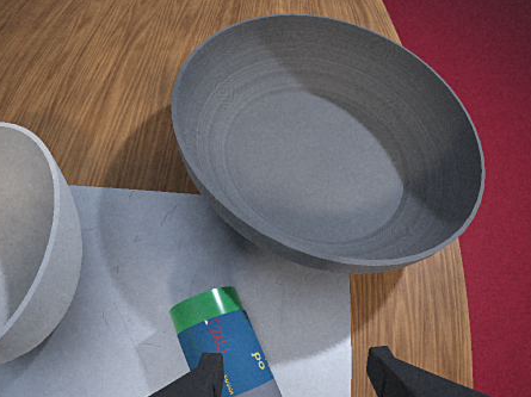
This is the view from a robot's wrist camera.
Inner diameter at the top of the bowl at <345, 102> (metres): 0.23
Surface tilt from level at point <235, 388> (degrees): 5
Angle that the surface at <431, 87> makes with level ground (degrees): 83
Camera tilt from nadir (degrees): 30
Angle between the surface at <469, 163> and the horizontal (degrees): 83
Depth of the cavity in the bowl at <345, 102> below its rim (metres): 0.07
